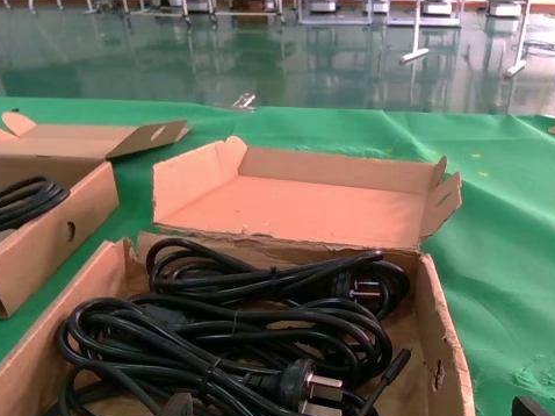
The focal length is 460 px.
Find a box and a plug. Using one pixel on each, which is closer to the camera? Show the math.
Box: pixel (1, 281), depth ≈ 33.5 cm
Plug: pixel (295, 386), depth ≈ 24.8 cm
Comparison: 24.8 < 33.5
Closer: plug
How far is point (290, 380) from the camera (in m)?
0.25
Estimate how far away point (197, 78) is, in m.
3.33
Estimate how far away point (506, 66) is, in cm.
337.9
